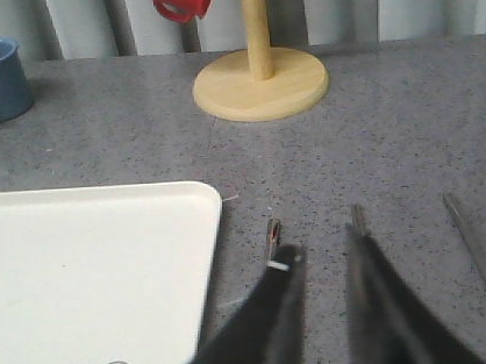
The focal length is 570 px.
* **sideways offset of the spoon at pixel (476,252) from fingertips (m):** 0.11 to the right
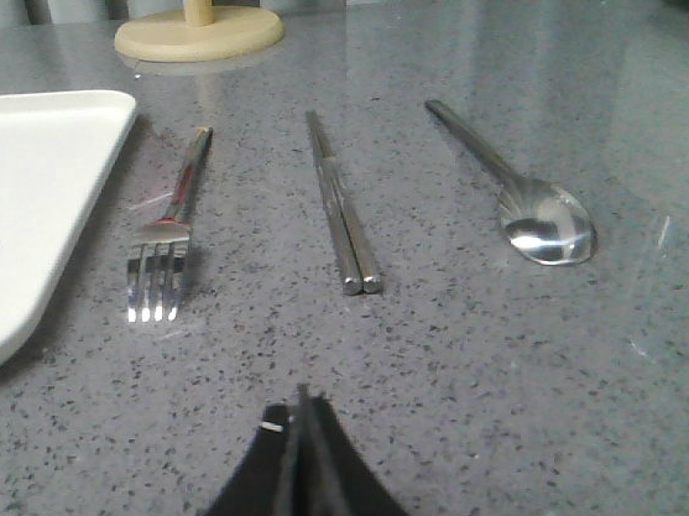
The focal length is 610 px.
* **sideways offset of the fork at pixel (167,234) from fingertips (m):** 0.05 to the left
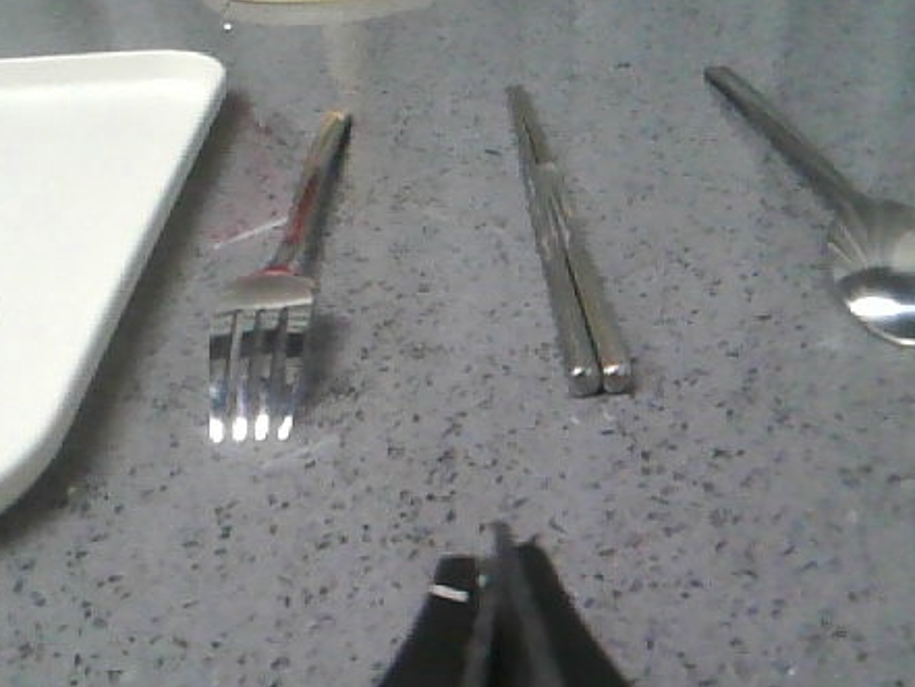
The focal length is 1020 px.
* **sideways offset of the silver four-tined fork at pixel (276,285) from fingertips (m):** 0.05 to the left
